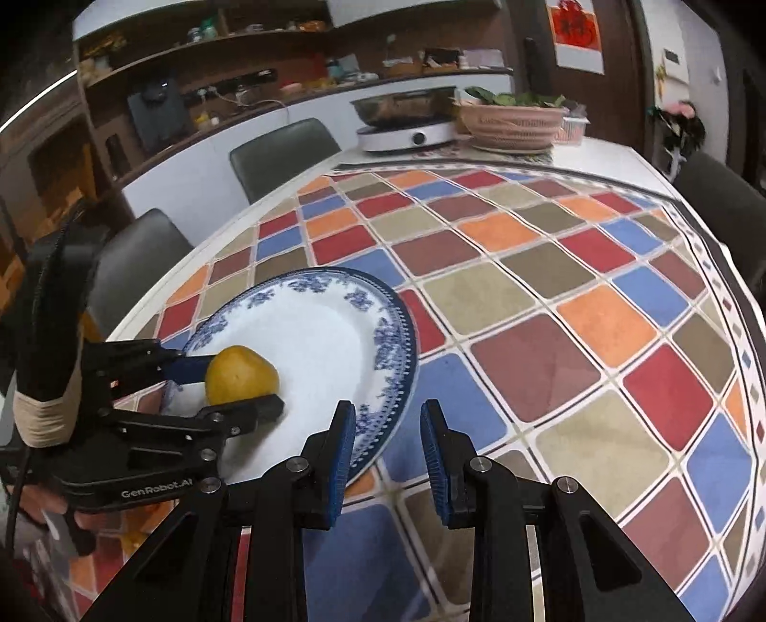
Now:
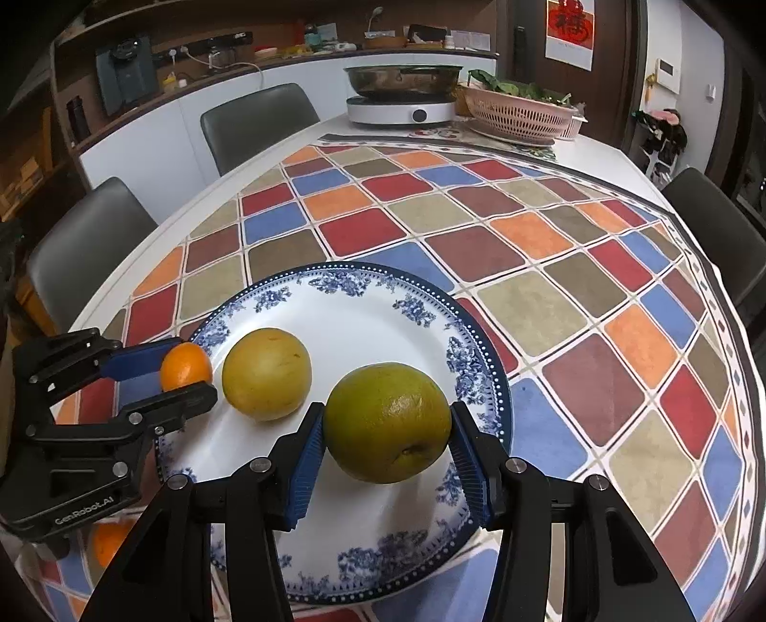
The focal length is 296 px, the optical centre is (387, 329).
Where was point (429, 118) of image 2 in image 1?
[429, 140]
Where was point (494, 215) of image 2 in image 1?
[464, 219]
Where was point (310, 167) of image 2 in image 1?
[319, 194]
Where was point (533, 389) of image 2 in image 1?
[457, 363]
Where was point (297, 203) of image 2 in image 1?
[300, 226]
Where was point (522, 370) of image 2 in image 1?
[448, 346]
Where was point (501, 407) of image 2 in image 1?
[406, 372]
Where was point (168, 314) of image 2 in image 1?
[190, 315]
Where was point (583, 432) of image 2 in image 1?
[506, 406]
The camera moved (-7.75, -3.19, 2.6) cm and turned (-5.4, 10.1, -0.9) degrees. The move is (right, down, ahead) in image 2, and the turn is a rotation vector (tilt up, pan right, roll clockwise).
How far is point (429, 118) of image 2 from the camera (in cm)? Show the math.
In image 1: (429, 140)
Lens distortion: too large to triangulate
Depth ≈ 47.2 cm
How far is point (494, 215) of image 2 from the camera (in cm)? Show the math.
In image 1: (464, 219)
Lens distortion: too large to triangulate
Depth ≈ 27.8 cm
